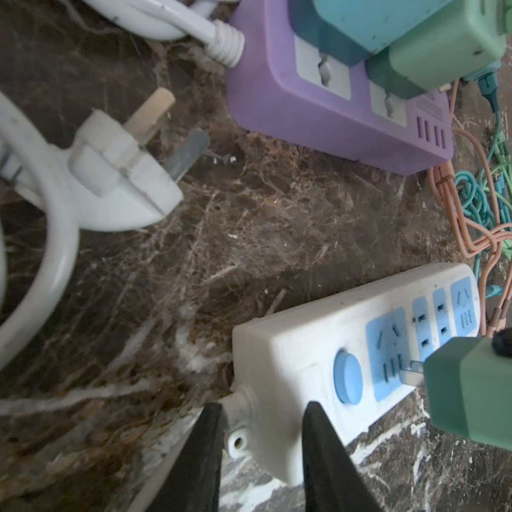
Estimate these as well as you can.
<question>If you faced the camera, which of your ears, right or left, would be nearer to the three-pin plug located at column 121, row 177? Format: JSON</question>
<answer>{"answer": "right"}</answer>
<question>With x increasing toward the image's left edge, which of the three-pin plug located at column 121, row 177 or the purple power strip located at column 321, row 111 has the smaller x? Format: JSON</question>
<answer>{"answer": "the purple power strip"}</answer>
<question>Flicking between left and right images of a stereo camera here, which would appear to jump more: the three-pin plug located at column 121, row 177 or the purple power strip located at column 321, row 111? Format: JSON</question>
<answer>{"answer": "the three-pin plug"}</answer>
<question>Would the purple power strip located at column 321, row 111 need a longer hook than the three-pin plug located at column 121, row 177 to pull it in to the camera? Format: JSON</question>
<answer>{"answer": "yes"}</answer>
